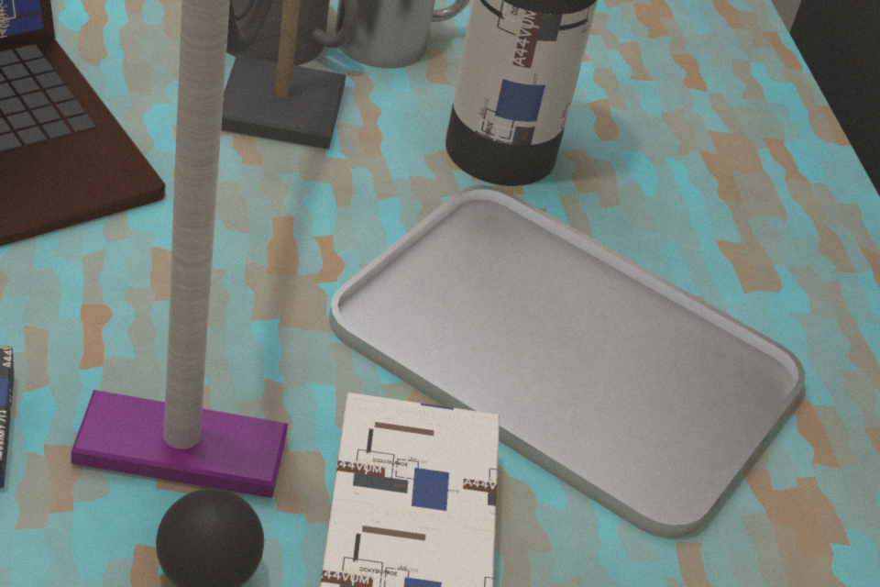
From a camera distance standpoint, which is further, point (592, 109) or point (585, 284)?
point (592, 109)

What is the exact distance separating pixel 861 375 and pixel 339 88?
450 millimetres

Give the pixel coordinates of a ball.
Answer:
[210,540]

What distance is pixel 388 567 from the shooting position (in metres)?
0.837

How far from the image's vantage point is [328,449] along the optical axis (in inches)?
37.10

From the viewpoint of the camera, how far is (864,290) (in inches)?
44.60

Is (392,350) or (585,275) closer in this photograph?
(392,350)

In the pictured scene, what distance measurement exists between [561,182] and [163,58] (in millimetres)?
331

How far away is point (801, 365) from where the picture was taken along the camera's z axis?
104.4cm

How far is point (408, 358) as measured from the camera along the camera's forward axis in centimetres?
100.6

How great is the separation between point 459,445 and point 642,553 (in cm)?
13.0

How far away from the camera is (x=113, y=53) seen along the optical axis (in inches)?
47.38

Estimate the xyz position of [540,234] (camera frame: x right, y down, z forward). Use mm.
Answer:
(74, -43, 1118)

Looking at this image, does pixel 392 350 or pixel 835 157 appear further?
pixel 835 157

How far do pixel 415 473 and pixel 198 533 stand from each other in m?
0.139

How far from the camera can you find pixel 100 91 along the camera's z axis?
3.827ft

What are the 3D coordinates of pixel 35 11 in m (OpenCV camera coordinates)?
(-0.311, -0.217, 1.169)

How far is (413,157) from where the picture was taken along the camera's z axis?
116.6cm
